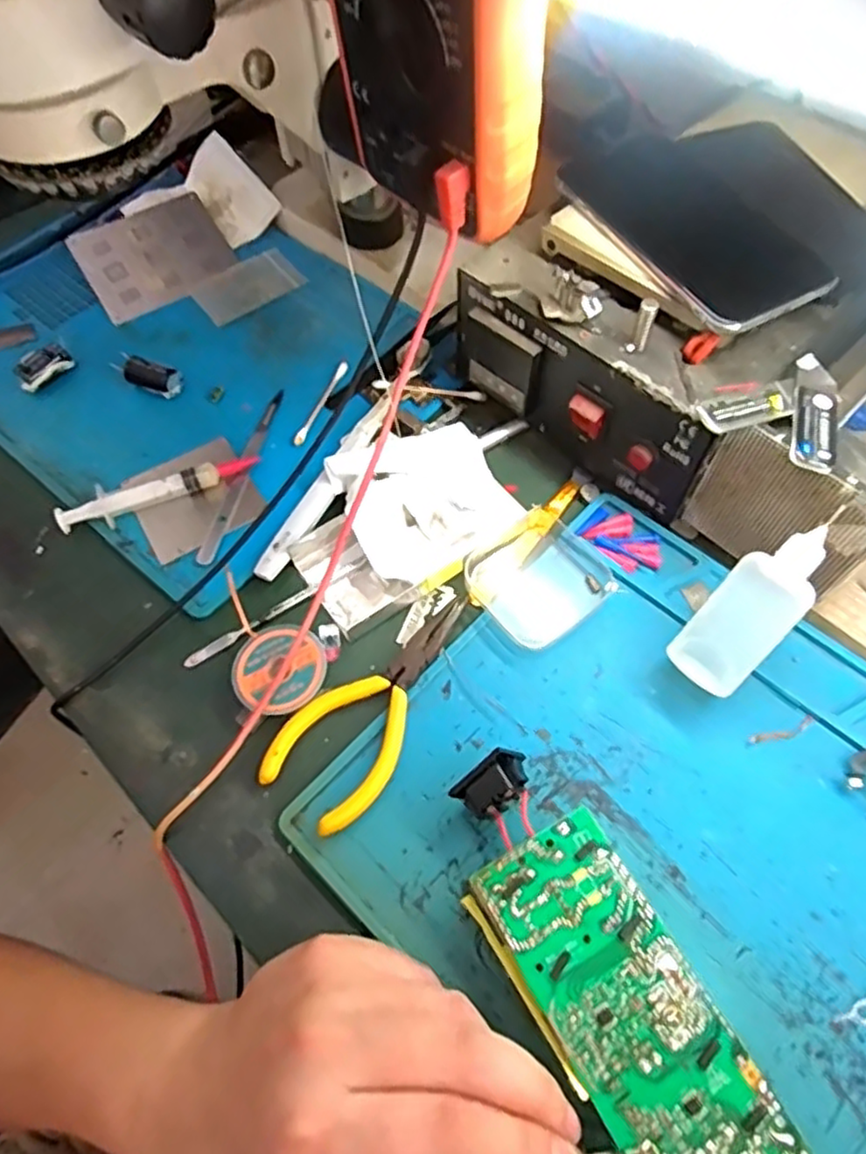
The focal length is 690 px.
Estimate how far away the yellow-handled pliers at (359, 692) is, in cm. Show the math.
Edges: (466, 597), (322, 836)
Actual span across the view ≈ 13.5 cm
Apparent span = √((466 − 322)² + (836 − 597)²) = 279 px
Depth = focal length × actual span / apparent span = 690 × 13.5 / 279 = 33.4 cm
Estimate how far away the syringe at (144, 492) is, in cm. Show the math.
Edges: (56, 523), (258, 460)
Actual span across the view ≈ 12.2 cm
Apparent span = √((258 − 56)² + (523 − 460)²) = 212 px
Depth = focal length × actual span / apparent span = 690 × 12.2 / 212 = 39.7 cm
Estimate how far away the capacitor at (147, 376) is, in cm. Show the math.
Edges: (120, 364), (182, 388)
Actual span across the view ≈ 4.2 cm
Apparent span = √((182 − 120)² + (388 − 364)²) = 66 px
Depth = focal length × actual span / apparent span = 690 × 4.2 / 66 = 43.9 cm
